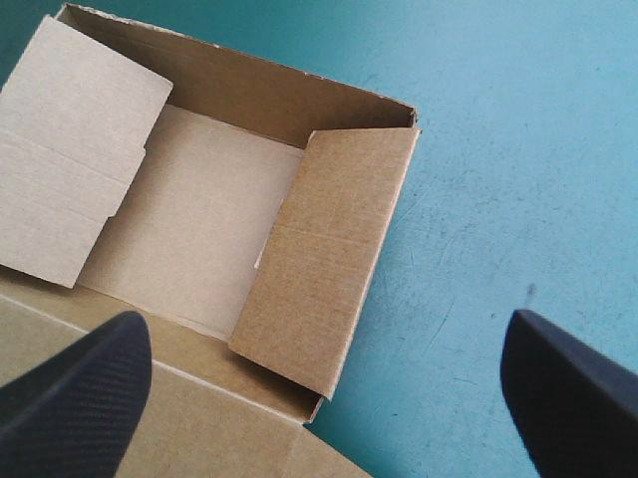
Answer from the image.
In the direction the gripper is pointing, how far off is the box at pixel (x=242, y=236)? I'd say 0.27m.
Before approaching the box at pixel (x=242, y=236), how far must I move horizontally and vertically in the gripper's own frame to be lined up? The gripper should go 0.06m to the left and 0.09m down.
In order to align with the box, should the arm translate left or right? Left, no doubt.
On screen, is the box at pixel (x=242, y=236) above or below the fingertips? The box at pixel (x=242, y=236) appears above the fingertips in the image.
